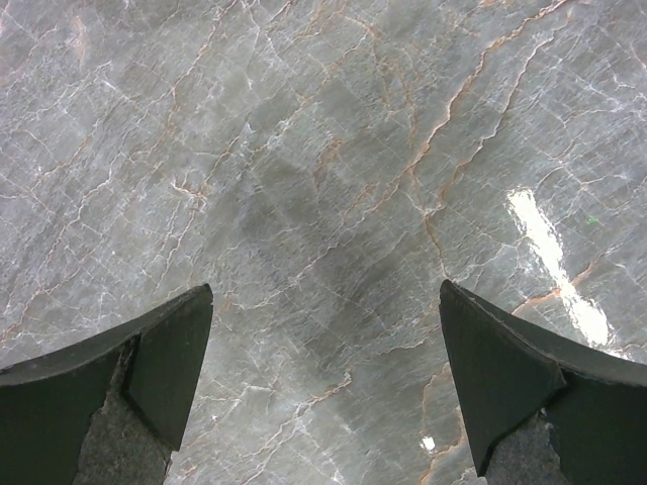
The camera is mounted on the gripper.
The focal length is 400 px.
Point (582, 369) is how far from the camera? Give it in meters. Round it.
0.07 meters

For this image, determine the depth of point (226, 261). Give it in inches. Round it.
8 inches

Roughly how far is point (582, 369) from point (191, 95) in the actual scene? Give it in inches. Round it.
8 inches

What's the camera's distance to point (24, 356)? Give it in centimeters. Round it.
22 centimeters

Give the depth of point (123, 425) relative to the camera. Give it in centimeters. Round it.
9 centimeters

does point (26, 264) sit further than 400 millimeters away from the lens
no

